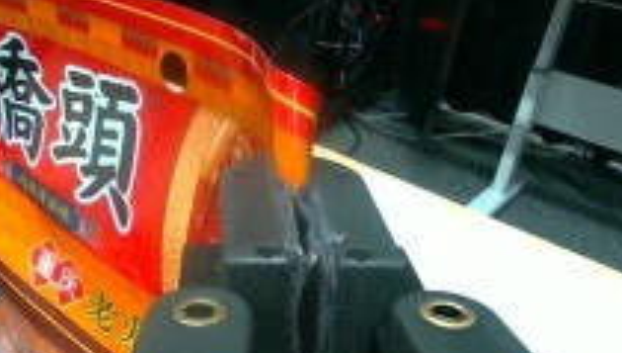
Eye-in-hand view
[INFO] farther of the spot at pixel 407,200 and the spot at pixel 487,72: The spot at pixel 487,72
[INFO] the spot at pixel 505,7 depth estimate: 2.039 m
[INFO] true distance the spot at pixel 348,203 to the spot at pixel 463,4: 1.678 m
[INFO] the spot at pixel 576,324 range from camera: 0.458 m
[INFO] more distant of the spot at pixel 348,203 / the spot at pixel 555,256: The spot at pixel 555,256
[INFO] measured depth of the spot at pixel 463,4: 1.675 m
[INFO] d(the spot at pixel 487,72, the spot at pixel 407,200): 1.681 m
